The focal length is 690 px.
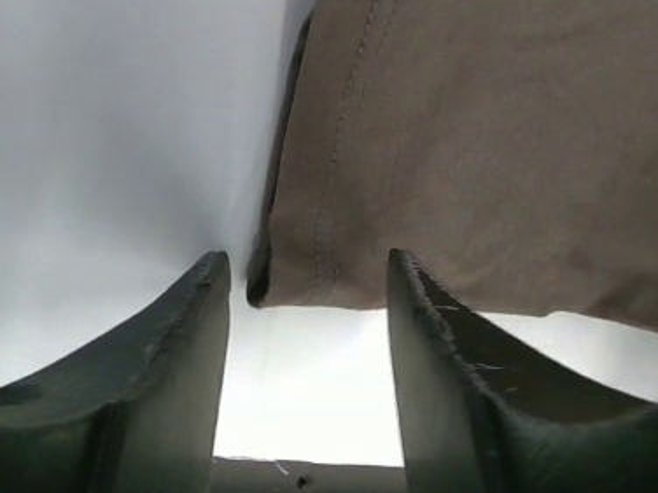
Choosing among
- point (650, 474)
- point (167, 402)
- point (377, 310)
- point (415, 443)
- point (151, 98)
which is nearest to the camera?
point (650, 474)

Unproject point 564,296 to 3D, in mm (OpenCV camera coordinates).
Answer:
(64, 13, 190)

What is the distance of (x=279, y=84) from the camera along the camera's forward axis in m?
0.135

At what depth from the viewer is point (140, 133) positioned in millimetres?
130

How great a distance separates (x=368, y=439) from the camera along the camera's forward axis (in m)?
0.188

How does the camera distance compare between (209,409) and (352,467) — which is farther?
(352,467)

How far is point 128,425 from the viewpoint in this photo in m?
0.066

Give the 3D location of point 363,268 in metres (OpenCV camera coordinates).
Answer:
(0.008, 0.004, 0.161)

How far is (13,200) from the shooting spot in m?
0.127

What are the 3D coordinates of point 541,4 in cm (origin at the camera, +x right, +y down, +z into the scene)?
(4.7, -5.4, 14.7)

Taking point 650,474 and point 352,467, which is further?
point 352,467

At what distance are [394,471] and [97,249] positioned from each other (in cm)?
11.6

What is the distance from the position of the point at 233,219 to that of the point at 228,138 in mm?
18

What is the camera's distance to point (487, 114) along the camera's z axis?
15.6 cm

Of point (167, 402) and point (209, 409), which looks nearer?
point (167, 402)

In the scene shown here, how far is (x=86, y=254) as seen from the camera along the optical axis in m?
0.137

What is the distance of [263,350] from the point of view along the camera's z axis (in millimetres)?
163

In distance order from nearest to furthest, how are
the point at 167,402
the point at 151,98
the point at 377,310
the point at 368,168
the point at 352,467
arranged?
the point at 167,402 < the point at 151,98 < the point at 368,168 < the point at 377,310 < the point at 352,467

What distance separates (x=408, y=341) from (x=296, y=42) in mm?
63

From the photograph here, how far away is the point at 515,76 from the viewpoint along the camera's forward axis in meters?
0.155

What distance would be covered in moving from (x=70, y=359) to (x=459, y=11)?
102mm

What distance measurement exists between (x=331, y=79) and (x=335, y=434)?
9.5cm
